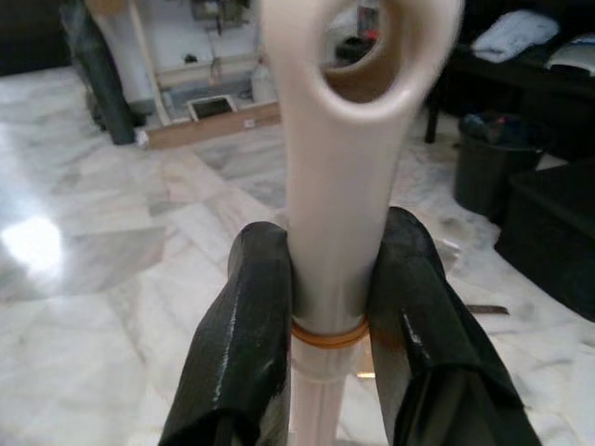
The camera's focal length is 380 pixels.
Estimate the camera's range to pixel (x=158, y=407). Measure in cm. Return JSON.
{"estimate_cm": 83.5}
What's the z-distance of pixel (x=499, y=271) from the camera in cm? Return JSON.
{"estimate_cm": 107.6}
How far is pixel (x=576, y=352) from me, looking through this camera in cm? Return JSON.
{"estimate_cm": 87.1}
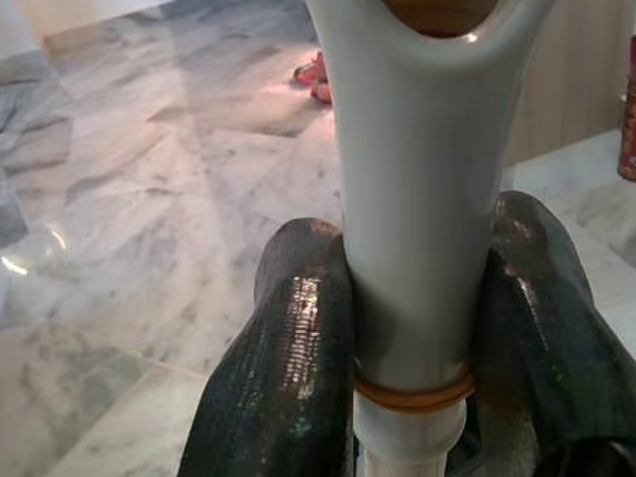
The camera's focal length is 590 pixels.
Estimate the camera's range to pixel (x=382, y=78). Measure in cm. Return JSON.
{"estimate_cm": 6.0}
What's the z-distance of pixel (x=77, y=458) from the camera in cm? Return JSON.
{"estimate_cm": 102.2}
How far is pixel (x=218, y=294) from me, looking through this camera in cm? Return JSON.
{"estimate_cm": 124.2}
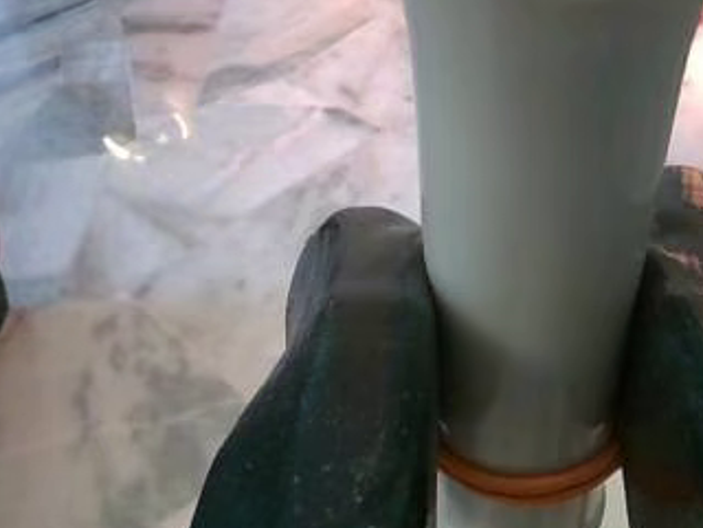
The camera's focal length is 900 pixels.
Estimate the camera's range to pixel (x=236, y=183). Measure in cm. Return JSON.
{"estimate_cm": 136.4}
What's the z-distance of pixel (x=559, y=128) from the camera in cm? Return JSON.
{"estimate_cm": 6.7}
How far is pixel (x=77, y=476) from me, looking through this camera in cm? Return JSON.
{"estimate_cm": 102.9}
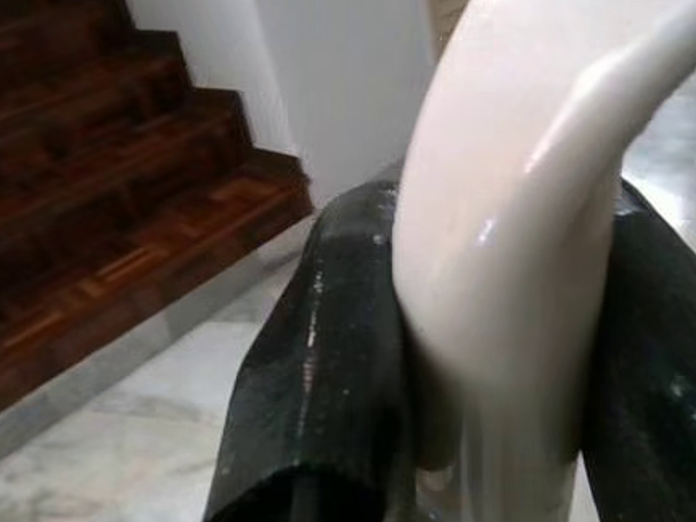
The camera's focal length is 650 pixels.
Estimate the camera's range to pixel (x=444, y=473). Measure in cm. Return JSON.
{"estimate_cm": 7.2}
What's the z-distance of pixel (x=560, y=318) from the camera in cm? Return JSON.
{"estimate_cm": 5.7}
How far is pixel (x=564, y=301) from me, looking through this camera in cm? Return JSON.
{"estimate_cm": 5.7}
